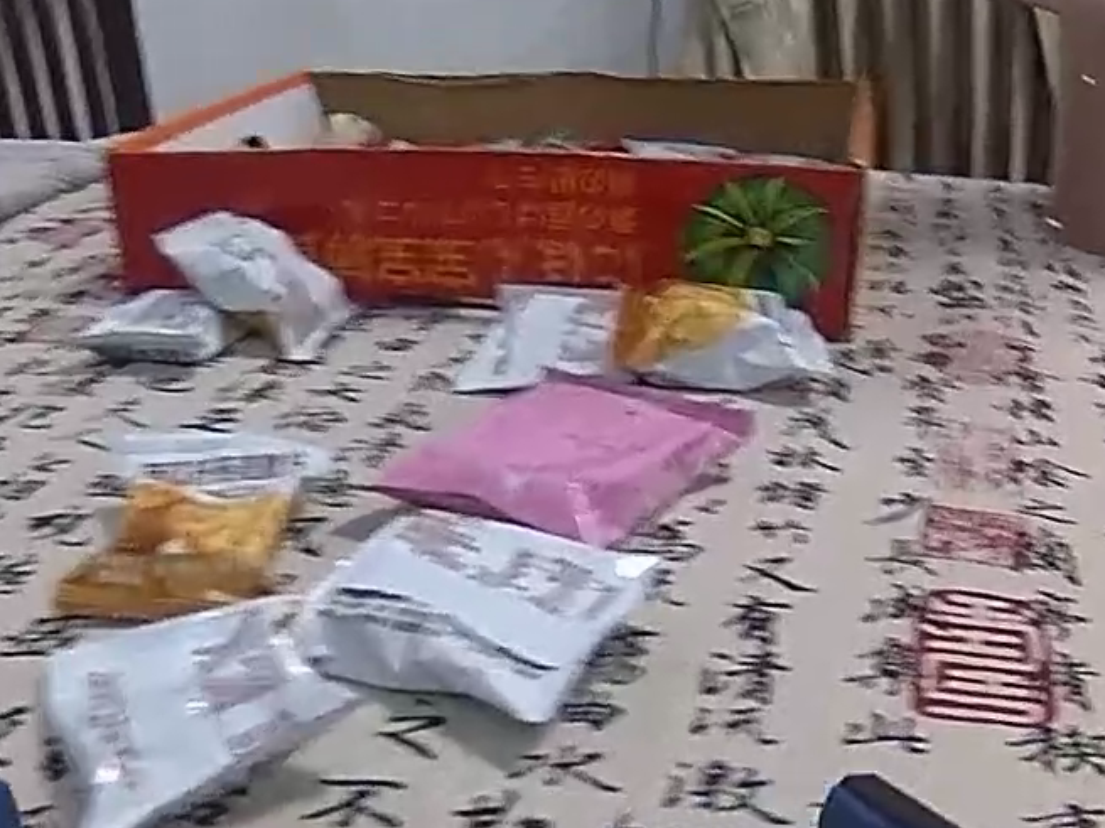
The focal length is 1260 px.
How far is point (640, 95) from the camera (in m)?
0.655
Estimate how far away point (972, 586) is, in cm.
30.4
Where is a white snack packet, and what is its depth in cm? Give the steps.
Location: (245, 267)
Opposite edges: (188, 220), (331, 334)
Size in the image = √((331 − 188)² + (334 − 220)²) = 183 px
True size ≈ 7.3 cm
Distance = focal length × true size ÷ size in the image = 1260 × 7.3 ÷ 183 = 50.3 cm
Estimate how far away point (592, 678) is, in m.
0.283
